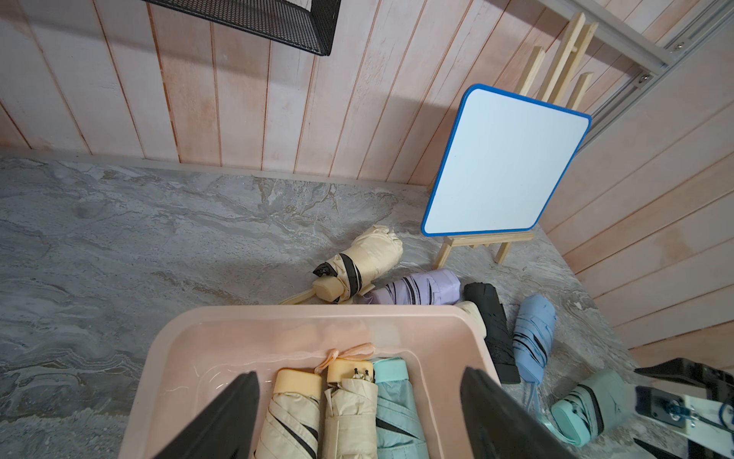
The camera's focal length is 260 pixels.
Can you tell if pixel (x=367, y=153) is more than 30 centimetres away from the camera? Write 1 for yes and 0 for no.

1

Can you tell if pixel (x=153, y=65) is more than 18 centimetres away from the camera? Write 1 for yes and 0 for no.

1

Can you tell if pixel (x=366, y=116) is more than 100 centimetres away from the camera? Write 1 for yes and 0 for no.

0

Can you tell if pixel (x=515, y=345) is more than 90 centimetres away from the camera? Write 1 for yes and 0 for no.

0

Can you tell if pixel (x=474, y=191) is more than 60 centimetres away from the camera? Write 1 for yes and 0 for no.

0

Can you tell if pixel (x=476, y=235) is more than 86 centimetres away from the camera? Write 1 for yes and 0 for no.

0

